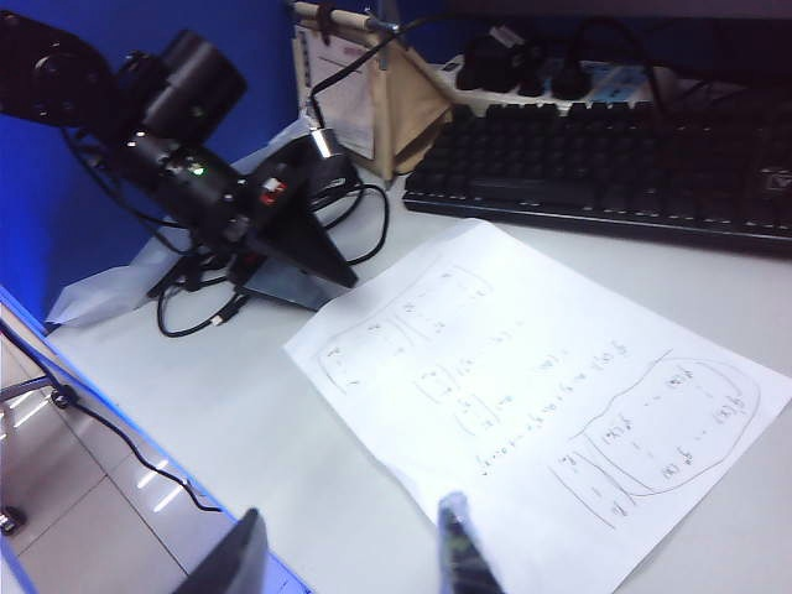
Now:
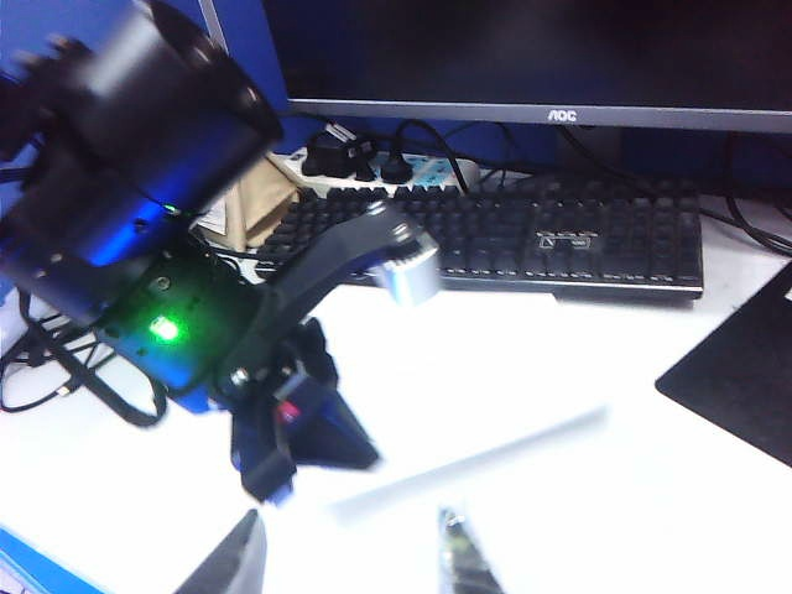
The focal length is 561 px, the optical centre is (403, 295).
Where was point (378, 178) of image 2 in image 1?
[547, 92]
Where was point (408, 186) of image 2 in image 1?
[586, 102]
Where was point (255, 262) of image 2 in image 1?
[403, 192]
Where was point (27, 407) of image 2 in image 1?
[185, 333]
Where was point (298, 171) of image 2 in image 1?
[452, 84]
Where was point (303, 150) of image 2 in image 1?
[459, 58]
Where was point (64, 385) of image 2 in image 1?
[218, 314]
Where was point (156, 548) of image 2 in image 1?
[301, 504]
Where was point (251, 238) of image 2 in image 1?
[400, 163]
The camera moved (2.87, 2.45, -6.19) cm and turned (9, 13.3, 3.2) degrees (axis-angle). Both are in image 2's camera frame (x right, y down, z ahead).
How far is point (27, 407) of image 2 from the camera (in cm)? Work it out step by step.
Same point in image 1: (185, 333)
Lens distortion: small
Corrected for the turn = (185, 333) rotated by (-9, -13.3, -3.2) degrees = (14, 453)
Shift in y = 453 − 407 = 46 px
Pixels from centre = 453 − 295 = 158 px
Depth = (focal length × move down − pixels from centre × move ahead) ÷ shift = (561 × 2.45 − 158 × (-6.19)) ÷ 46 = (1374.45 − (-978.02)) ÷ 46 = 2352.47 ÷ 46 = 51.1 cm
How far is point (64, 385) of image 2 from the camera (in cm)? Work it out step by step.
Same point in image 1: (218, 314)
Lens distortion: small
Corrected for the turn = (218, 314) rotated by (-9, -13.3, -3.2) degrees = (57, 427)
Shift in y = 427 − 385 = 42 px
Pixels from centre = 427 − 295 = 132 px
Depth = (focal length × move down − pixels from centre × move ahead) ÷ shift = (561 × 2.45 − 132 × (-6.19)) ÷ 42 = (1374.45 − (-817.08)) ÷ 42 = 2191.53 ÷ 42 = 52.2 cm
